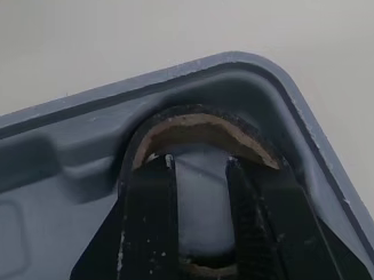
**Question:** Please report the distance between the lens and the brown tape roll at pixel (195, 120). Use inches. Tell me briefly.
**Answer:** The brown tape roll at pixel (195, 120) sits 4.2 in from the camera.

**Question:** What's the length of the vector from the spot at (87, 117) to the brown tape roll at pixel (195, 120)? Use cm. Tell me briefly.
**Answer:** Straight-line distance, the spot at (87, 117) to the brown tape roll at pixel (195, 120): 2.5 cm.

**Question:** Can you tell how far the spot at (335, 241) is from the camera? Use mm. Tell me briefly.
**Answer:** The spot at (335, 241) is at a depth of 72 mm.

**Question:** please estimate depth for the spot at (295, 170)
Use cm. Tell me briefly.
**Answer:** The camera is separated from the spot at (295, 170) by 10.2 cm.

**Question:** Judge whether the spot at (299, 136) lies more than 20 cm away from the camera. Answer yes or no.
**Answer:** No.

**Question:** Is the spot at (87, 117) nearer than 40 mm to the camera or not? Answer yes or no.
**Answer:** No.

